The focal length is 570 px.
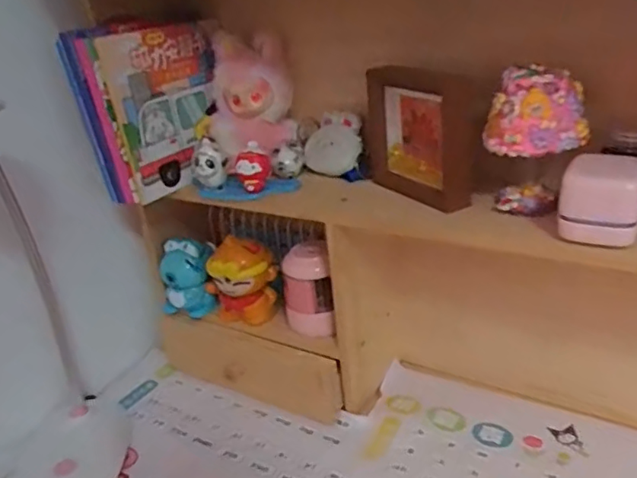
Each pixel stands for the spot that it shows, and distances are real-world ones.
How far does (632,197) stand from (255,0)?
41.4 cm

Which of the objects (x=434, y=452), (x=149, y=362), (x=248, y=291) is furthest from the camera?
(x=149, y=362)

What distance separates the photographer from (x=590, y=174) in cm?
43.2

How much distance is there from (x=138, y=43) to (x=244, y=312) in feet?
1.050

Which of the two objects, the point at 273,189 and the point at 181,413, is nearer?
the point at 273,189

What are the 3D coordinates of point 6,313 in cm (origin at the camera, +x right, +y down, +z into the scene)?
(-31.1, 7.5, 58.2)

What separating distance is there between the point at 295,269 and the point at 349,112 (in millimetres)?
187

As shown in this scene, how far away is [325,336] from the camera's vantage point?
0.659 metres

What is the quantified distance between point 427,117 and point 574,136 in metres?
0.140

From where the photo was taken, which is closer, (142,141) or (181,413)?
(142,141)

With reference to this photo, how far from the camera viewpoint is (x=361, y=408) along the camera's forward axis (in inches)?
26.18

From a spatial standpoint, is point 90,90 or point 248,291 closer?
point 90,90

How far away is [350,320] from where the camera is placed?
0.630 meters

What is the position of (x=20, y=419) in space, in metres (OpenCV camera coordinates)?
(-0.338, 0.205, 0.663)

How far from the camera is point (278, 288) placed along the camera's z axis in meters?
0.695

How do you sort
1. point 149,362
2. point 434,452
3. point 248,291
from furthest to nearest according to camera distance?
1. point 149,362
2. point 248,291
3. point 434,452

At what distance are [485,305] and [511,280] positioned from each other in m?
0.044

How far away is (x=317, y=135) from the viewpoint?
65.4 centimetres

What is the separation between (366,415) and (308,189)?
271 mm

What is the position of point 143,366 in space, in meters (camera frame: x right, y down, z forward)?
(-0.240, 0.175, 0.792)

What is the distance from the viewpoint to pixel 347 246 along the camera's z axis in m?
0.597

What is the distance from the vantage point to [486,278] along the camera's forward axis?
2.103 ft

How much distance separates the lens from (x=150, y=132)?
622 mm
